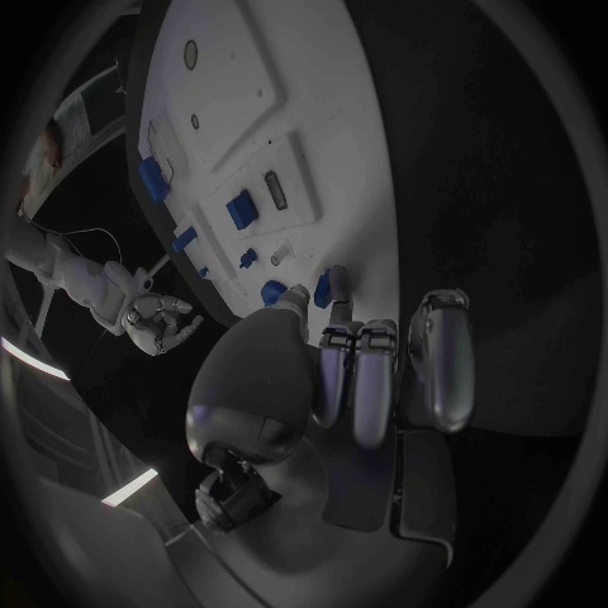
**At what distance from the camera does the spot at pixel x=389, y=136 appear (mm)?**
69 mm

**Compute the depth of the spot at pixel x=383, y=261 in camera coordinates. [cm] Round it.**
11 cm

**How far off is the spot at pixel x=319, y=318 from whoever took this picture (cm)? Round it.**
21 cm

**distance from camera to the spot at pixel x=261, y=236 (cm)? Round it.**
17 cm

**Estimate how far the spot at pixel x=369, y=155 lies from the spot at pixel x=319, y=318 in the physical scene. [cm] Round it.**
15 cm

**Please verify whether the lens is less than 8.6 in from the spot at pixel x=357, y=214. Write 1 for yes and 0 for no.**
1

